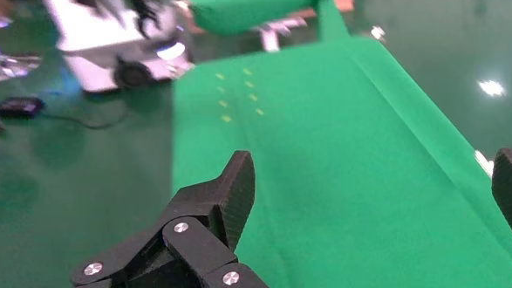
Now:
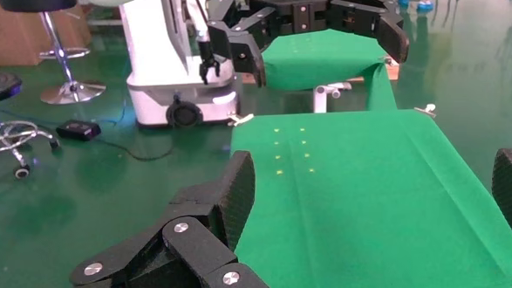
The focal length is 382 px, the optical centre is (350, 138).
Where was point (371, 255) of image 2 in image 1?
[326, 188]
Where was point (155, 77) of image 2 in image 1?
[90, 38]
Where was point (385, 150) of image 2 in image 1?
[335, 82]
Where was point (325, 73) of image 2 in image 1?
[269, 10]
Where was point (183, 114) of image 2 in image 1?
[130, 75]
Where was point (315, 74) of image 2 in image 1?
[258, 12]
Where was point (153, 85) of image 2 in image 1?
[89, 48]
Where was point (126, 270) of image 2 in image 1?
on the gripper
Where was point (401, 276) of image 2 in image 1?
[357, 204]
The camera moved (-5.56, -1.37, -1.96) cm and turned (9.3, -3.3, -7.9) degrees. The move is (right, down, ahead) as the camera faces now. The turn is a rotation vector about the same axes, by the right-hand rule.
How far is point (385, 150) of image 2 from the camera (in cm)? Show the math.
Match in image 1: (335, 82)
Lens distortion: small
With the camera's turn undone = (335, 82) rotated by (-9.3, 3.3, 7.9) degrees = (361, 144)
Shift in x = 361 − 385 = -24 px
Pixels from centre = 361 − 350 = 11 px
Depth = (focal length × move right − pixels from centre × move ahead) / shift = (382 × (-5.56) − 11 × (-1.96)) / (-24) = (-2123.92 − (-21.56)) / (-24) = -2102.36 / (-24) = 87.6 cm
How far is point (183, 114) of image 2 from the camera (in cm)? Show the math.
Match in image 1: (130, 75)
Lens distortion: small
With the camera's turn undone = (130, 75) rotated by (-9.3, 3.3, 7.9) degrees = (168, 112)
Shift in x = 168 − 183 = -15 px
Pixels from centre = 168 − 350 = -182 px
Depth = (focal length × move right − pixels from centre × move ahead) / shift = (382 × (-5.56) − (-182) × (-1.96)) / (-15) = (-2123.92 − 356.72) / (-15) = -2480.64 / (-15) = 165.4 cm
